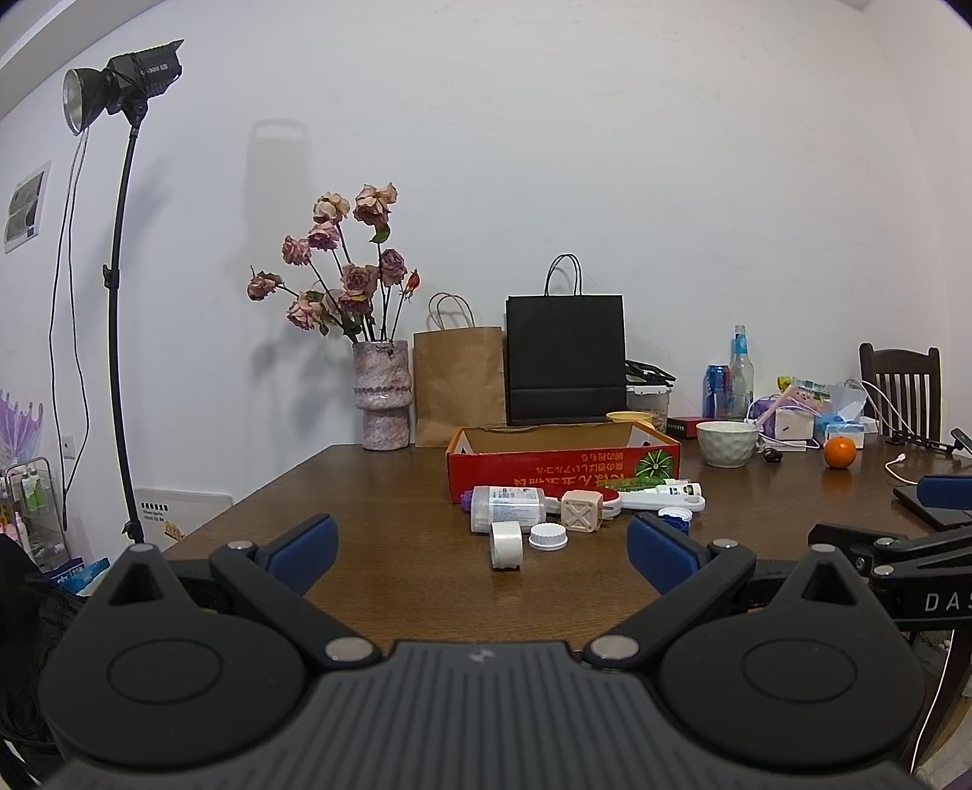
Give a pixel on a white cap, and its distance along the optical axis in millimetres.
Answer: x=548, y=537, 457 mm
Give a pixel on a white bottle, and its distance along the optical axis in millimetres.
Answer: x=508, y=508, 491 mm
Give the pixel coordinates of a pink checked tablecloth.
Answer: Not in view
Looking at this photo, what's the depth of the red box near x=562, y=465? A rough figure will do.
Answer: 605 mm
